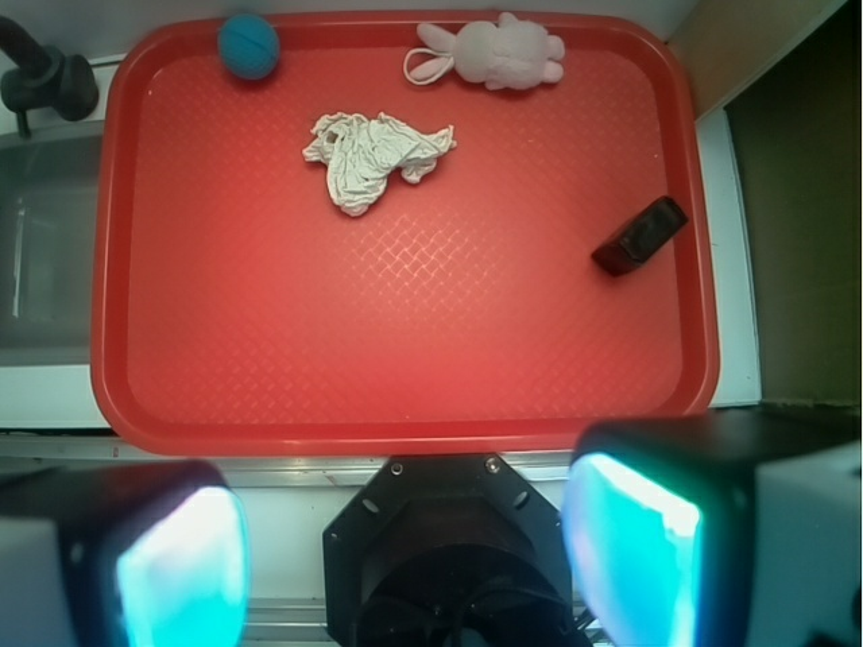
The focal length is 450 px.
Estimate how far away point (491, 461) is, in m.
0.265
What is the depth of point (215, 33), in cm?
28.7
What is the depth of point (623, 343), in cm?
29.5
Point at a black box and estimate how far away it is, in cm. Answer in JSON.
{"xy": [641, 235], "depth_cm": 25.6}
